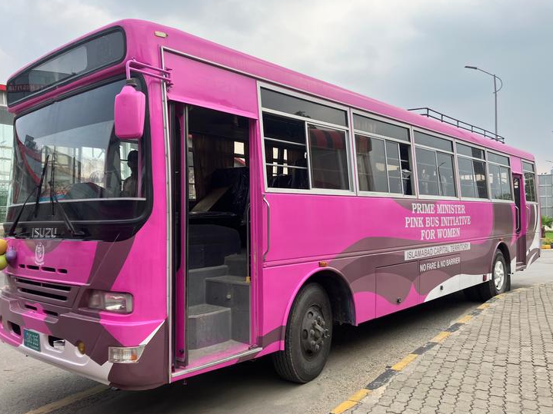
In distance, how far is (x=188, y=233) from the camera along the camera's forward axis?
3.70 meters

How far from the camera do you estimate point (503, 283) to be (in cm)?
969

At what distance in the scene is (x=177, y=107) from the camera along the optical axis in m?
3.72

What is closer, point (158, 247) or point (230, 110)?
point (158, 247)

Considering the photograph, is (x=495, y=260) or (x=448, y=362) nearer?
(x=448, y=362)

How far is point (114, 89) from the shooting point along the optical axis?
358 centimetres

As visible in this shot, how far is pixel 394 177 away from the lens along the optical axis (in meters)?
6.28

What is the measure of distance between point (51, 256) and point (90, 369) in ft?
3.18

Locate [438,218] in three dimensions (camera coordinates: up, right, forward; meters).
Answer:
(-0.17, 2.45, 7.18)

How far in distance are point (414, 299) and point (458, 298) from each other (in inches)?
146

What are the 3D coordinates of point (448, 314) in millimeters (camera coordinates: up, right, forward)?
(-1839, 2944, 8104)

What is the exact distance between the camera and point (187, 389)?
473 centimetres

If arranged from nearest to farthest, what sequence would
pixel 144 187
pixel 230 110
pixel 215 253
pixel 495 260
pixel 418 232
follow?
pixel 144 187
pixel 230 110
pixel 215 253
pixel 418 232
pixel 495 260

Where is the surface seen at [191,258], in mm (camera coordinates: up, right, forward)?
(-506, -831, 4641)

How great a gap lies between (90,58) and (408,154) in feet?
14.6

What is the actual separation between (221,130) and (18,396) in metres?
3.52

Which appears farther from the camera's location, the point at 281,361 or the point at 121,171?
the point at 281,361

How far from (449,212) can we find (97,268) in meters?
5.82

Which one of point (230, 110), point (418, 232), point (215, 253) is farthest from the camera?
point (418, 232)

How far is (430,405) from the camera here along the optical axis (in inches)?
152

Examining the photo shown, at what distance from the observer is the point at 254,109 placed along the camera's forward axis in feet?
14.2

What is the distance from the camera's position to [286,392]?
4.55m

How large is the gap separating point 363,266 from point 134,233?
3020 millimetres
